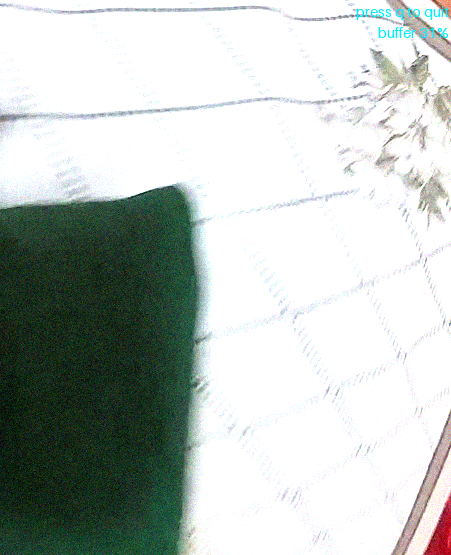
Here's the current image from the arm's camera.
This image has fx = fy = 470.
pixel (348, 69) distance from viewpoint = 0.276 metres
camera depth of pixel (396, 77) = 0.300 metres
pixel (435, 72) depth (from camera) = 0.325 metres
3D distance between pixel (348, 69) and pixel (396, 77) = 0.051 metres
